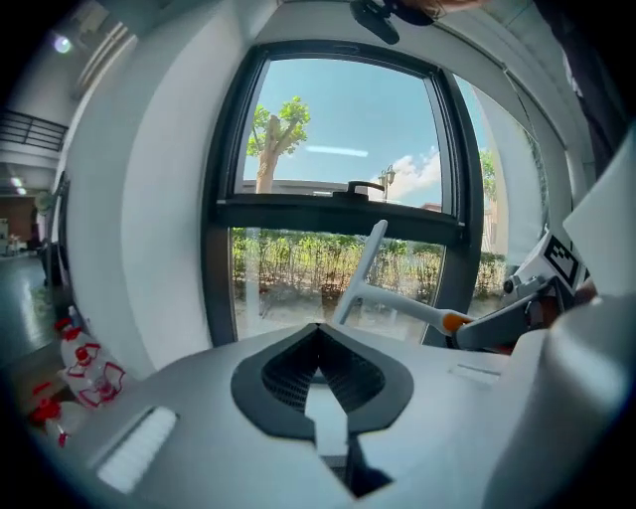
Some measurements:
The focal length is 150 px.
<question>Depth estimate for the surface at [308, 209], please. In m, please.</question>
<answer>0.427 m.</answer>
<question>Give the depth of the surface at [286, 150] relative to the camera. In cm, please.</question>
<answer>45.8 cm.</answer>
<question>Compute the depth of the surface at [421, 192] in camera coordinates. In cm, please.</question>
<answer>46.2 cm.</answer>
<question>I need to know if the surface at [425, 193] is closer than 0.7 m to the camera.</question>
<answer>Yes.</answer>
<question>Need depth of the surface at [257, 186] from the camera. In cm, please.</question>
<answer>47.1 cm.</answer>
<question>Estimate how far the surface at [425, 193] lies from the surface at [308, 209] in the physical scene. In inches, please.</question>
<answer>16.9 in.</answer>
